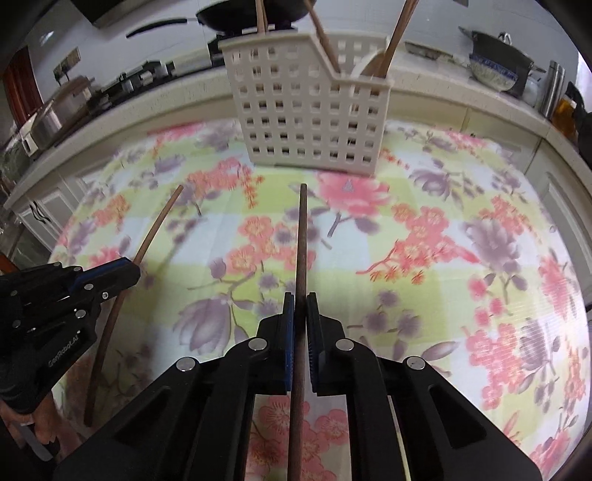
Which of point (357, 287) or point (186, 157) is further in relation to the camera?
point (186, 157)

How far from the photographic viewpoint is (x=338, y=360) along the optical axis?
7.4cm

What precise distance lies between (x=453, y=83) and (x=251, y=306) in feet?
1.422

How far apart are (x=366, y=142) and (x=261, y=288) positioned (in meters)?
0.162

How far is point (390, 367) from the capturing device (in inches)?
2.76

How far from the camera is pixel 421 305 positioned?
14.7cm

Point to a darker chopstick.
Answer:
[302, 241]

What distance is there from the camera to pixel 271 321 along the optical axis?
9.7 centimetres

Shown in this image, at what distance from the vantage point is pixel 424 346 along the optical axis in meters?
0.129

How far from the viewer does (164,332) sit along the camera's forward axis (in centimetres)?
14.7

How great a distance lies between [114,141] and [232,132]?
30.2cm

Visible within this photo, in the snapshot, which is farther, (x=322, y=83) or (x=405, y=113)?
(x=405, y=113)

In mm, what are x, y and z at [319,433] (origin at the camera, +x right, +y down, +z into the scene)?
(14, 116, 104)

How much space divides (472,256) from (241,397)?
21.2 centimetres

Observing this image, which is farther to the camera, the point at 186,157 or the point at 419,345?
the point at 186,157

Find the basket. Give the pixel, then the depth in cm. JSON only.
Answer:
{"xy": [306, 110], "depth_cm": 18.1}

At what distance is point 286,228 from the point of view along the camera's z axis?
0.196 m

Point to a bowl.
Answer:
[492,74]

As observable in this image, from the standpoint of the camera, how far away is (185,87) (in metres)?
0.264

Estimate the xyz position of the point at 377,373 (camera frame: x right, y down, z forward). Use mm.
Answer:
(26, 42, 62)
